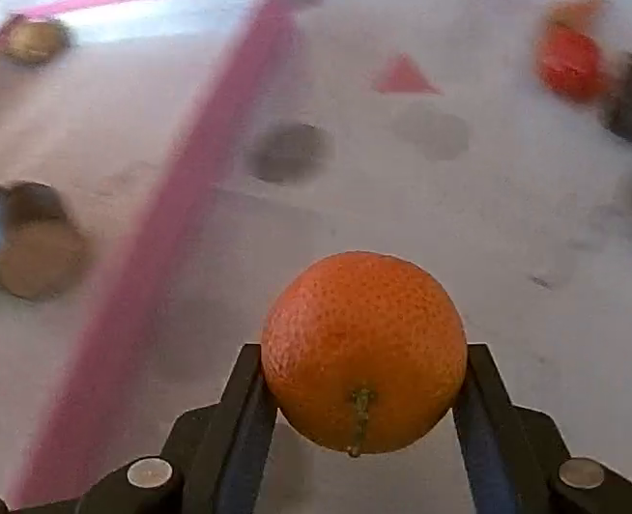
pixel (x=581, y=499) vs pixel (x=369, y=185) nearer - pixel (x=581, y=499)
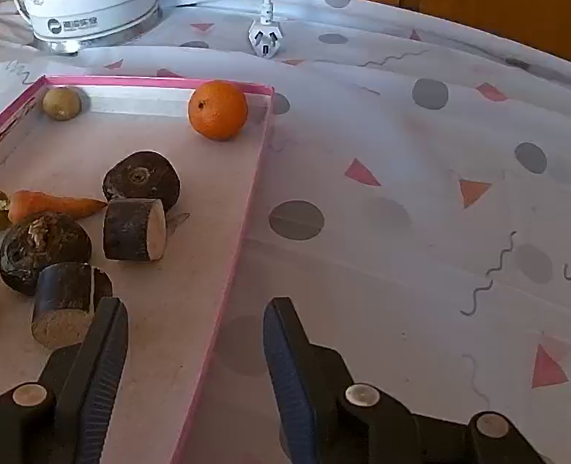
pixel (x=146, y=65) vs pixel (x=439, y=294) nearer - pixel (x=439, y=294)
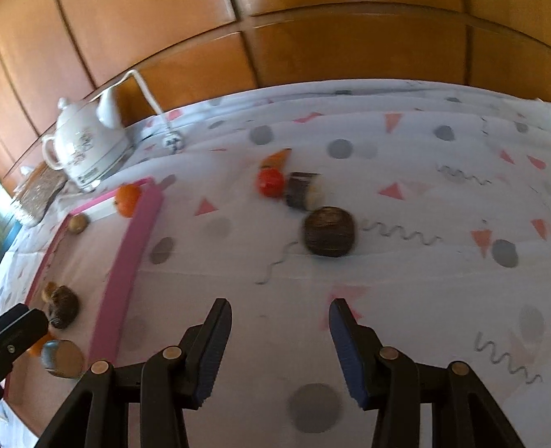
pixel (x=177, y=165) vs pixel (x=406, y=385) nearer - pixel (x=406, y=385)
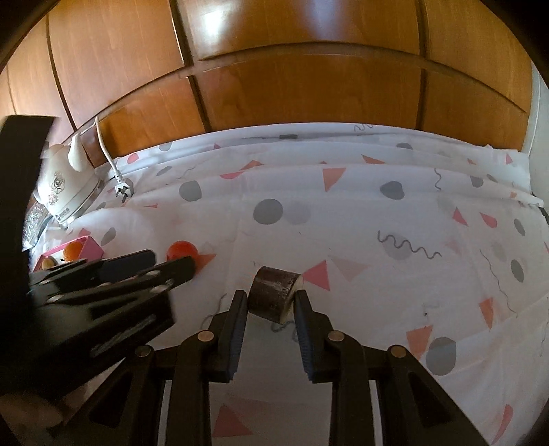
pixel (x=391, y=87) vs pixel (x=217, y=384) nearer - pixel (x=217, y=384)
